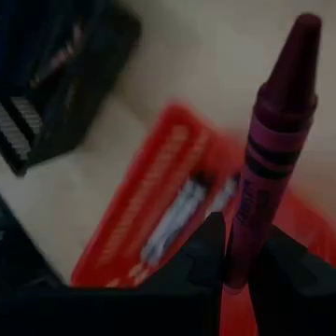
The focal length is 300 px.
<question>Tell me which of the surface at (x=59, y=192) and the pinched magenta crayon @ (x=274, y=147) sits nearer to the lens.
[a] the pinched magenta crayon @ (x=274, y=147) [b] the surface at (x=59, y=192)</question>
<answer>[a]</answer>
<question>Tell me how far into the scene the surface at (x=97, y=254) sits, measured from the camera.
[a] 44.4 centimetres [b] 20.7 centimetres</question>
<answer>[b]</answer>
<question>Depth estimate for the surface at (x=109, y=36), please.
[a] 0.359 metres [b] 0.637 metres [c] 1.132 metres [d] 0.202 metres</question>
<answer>[d]</answer>
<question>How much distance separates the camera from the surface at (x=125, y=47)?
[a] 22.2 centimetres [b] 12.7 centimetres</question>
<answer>[a]</answer>
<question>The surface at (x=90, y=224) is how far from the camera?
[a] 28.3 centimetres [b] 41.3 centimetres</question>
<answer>[a]</answer>
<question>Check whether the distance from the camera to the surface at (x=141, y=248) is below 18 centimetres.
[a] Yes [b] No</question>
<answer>[b]</answer>
